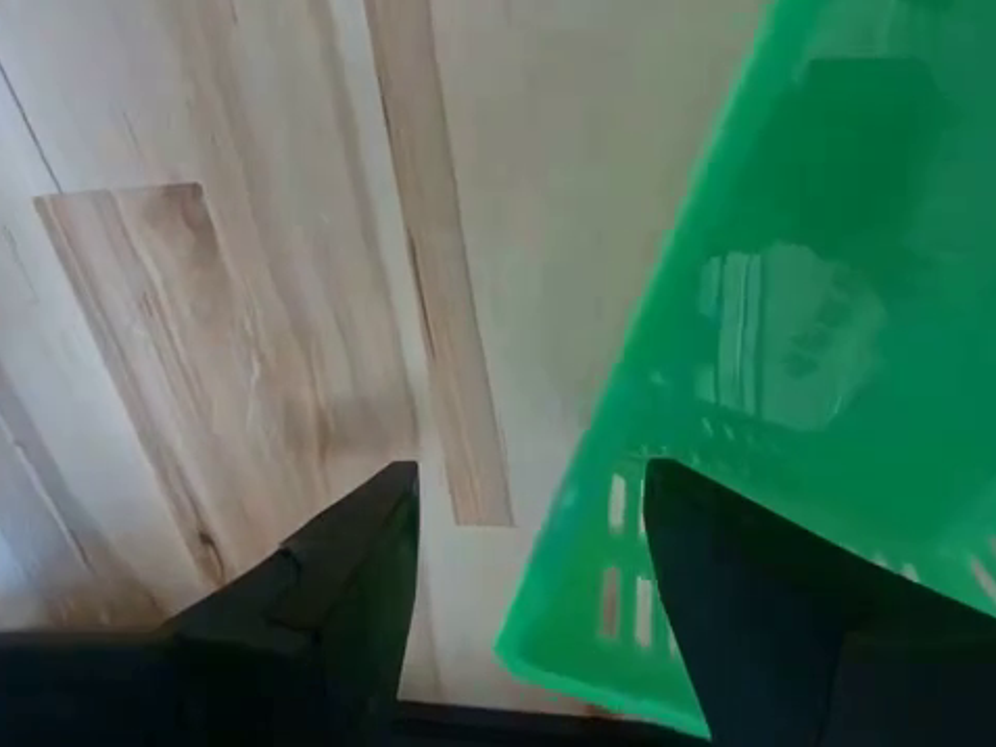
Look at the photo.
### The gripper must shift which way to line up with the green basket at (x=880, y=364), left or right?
Right.

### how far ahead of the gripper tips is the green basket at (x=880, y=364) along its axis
4.0 cm.

